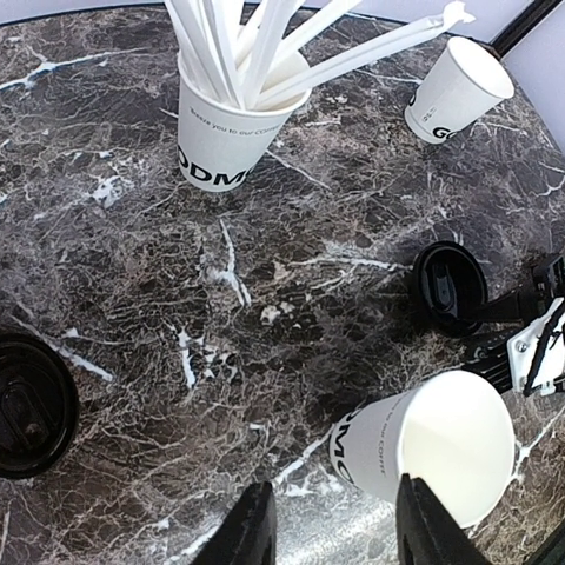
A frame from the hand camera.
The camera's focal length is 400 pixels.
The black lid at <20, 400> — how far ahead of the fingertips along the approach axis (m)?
0.088 metres
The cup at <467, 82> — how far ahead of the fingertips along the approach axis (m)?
0.338 metres
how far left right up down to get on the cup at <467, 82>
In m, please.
0.134 metres to the right / 0.127 metres up
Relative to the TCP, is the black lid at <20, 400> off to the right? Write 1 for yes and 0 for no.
0
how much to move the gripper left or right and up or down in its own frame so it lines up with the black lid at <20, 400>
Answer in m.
0.199 metres to the left / 0.061 metres down
